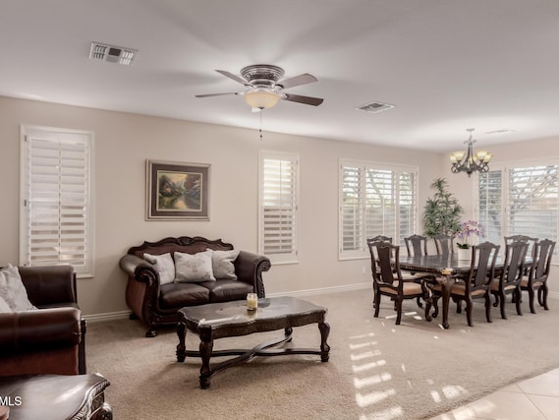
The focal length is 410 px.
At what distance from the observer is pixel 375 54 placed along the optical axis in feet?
10.9

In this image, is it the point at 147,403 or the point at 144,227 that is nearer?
the point at 147,403

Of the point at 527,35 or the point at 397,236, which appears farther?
the point at 397,236

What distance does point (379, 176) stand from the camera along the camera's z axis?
25.1ft

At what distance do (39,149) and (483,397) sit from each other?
504 cm

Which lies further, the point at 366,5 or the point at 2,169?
the point at 2,169

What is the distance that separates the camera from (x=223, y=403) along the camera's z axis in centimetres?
286

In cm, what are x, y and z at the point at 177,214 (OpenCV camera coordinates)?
(-140, 7, 553)

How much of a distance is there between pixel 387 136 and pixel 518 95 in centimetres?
244

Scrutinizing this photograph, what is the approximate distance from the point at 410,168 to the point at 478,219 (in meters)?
1.60

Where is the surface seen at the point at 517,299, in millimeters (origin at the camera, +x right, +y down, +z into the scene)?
(3211, 1209, 5602)

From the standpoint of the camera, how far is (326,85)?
13.3 feet

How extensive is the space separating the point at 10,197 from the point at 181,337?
267 cm

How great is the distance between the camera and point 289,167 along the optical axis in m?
6.59

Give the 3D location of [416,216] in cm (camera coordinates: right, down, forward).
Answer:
(271, 14, 818)

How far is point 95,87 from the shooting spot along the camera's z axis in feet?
13.5

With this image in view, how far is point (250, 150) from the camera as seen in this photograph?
20.3 feet

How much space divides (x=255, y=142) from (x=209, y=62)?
2833mm

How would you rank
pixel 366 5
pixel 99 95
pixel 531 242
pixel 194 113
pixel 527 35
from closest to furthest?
pixel 366 5 < pixel 527 35 < pixel 99 95 < pixel 194 113 < pixel 531 242

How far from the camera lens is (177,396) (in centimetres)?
294

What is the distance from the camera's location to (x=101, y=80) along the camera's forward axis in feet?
12.8

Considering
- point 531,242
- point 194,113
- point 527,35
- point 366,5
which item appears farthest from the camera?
point 531,242

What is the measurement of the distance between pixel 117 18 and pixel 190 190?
10.2ft
